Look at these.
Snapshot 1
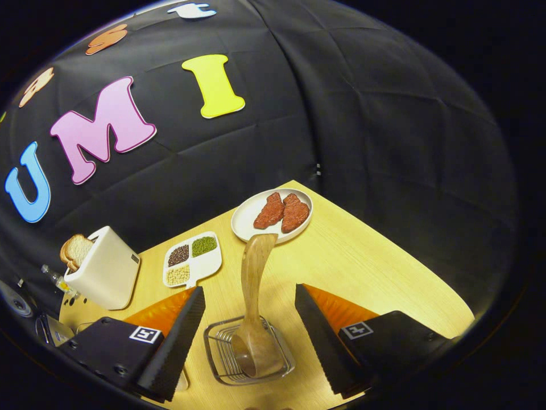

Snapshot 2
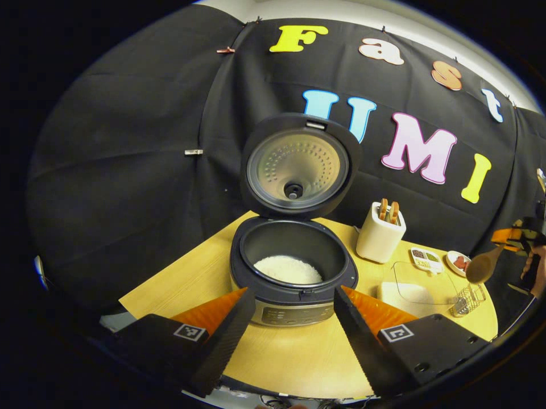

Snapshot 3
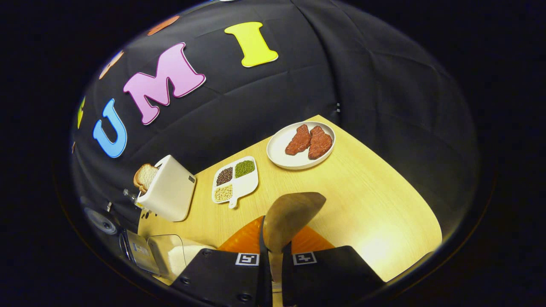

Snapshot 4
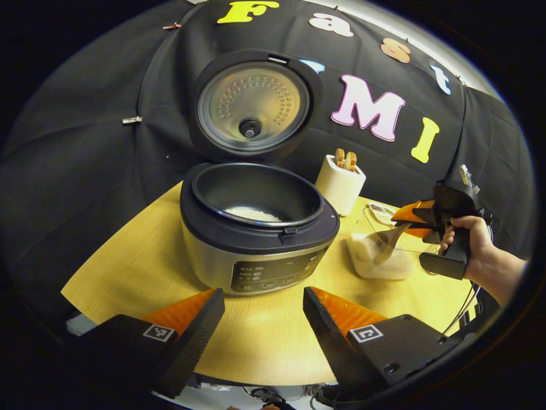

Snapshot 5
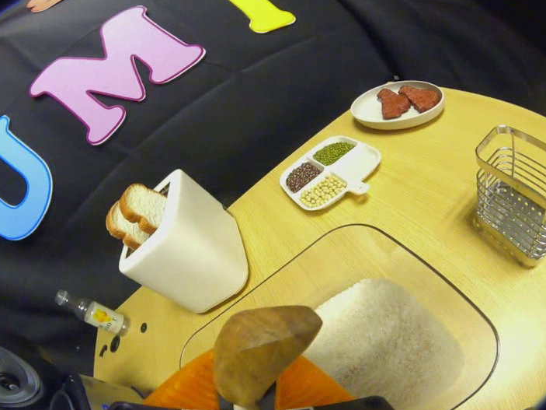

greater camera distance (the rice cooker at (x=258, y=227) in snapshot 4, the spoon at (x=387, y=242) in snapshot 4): the spoon
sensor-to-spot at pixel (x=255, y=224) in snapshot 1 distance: 44 cm
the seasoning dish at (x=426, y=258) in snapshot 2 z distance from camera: 50 cm
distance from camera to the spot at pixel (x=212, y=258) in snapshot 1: 37 cm
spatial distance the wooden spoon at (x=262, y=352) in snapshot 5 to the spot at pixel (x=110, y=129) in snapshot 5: 58 cm
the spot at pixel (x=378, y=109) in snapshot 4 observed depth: 62 cm
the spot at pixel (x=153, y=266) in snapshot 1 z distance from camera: 40 cm
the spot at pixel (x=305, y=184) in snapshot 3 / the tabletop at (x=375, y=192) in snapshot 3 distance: 16 cm
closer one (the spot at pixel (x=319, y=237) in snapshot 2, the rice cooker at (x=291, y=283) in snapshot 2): the rice cooker at (x=291, y=283) in snapshot 2
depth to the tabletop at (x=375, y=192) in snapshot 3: 21 cm
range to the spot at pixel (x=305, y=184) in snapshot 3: 30 cm
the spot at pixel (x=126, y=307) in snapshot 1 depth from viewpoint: 27 cm
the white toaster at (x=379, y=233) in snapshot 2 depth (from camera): 47 cm
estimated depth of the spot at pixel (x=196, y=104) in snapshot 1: 48 cm
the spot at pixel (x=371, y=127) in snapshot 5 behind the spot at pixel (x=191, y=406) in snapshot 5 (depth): 39 cm
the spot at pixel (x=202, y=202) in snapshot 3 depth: 38 cm
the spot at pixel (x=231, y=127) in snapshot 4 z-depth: 31 cm
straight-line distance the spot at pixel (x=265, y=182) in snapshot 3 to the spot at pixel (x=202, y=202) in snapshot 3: 23 cm
